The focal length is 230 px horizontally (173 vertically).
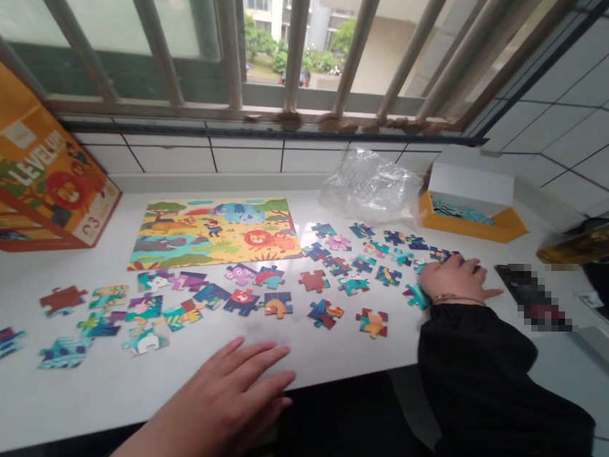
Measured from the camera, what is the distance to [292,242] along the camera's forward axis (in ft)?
1.568

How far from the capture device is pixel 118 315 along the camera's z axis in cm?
32.4

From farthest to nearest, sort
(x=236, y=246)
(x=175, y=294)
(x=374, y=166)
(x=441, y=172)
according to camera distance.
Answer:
(x=441, y=172) → (x=374, y=166) → (x=236, y=246) → (x=175, y=294)

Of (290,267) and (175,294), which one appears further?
(290,267)

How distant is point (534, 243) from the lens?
59.6 centimetres

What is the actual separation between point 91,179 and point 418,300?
0.665 m

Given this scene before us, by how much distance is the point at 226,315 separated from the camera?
347 millimetres

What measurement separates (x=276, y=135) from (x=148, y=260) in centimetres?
40.6

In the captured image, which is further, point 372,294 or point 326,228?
point 326,228

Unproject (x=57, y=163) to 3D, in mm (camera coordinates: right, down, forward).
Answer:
(-377, -132, 350)

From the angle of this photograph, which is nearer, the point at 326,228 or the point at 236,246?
the point at 236,246

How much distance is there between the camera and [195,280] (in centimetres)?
38.5

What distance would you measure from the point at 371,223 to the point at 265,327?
1.235 feet

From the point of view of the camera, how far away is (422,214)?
0.578 meters

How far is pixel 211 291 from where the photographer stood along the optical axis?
1.226ft

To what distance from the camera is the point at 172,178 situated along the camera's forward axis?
0.537 meters

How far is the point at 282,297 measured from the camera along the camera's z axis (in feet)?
1.262

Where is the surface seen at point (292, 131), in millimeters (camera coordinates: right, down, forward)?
(-25, -263, 489)

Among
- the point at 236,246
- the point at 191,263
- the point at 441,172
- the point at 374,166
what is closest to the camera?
the point at 191,263

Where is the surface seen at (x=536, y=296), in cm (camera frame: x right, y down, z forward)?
(44.1, 17.2, 44.2)

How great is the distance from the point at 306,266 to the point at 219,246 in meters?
0.177

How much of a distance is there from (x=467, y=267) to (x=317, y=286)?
295mm

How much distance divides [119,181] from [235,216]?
27.1 cm
